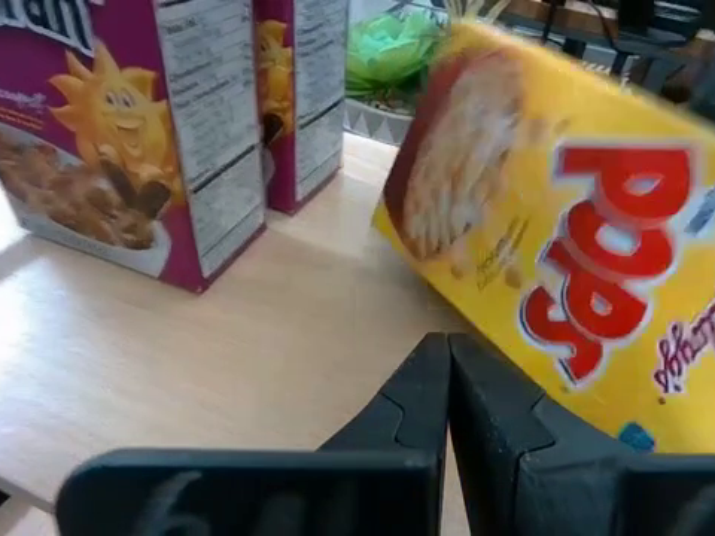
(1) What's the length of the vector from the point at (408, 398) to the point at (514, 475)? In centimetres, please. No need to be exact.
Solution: ~2 centimetres.
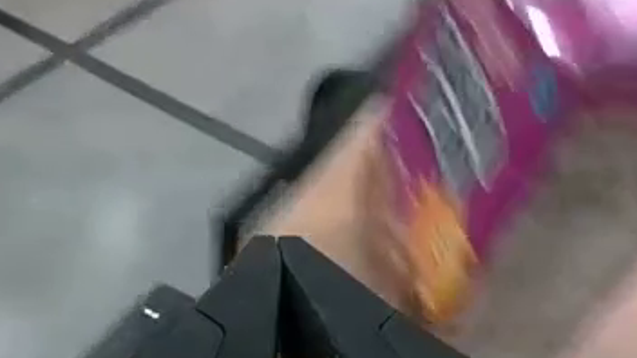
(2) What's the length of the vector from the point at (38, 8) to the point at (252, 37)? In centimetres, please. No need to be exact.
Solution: ~78 centimetres.
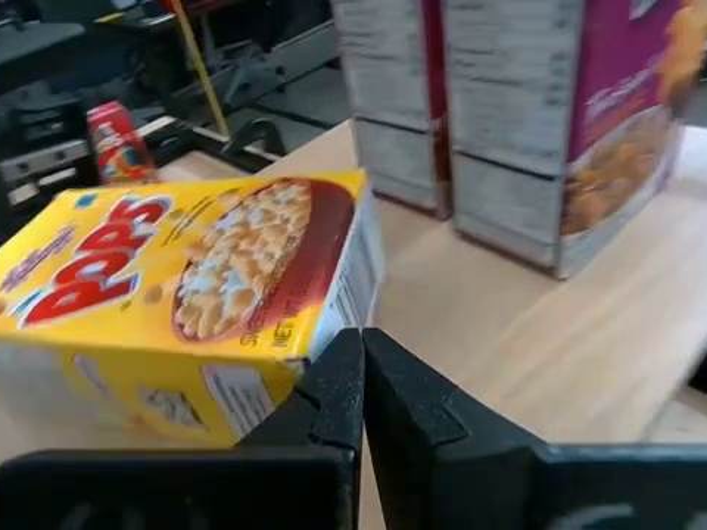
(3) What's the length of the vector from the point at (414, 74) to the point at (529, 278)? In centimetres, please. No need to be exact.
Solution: ~7 centimetres.
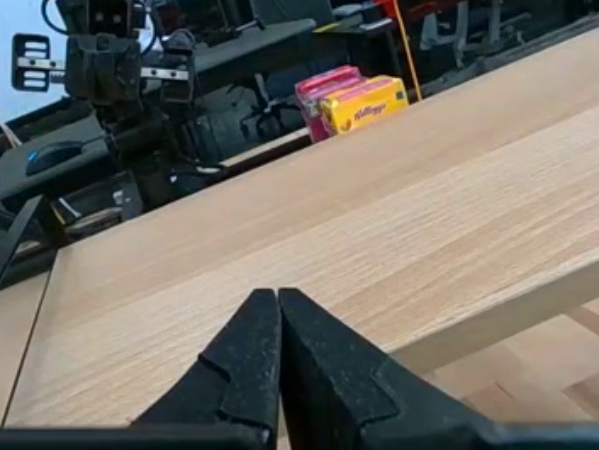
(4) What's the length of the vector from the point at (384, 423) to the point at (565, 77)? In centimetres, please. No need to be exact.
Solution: ~27 centimetres.
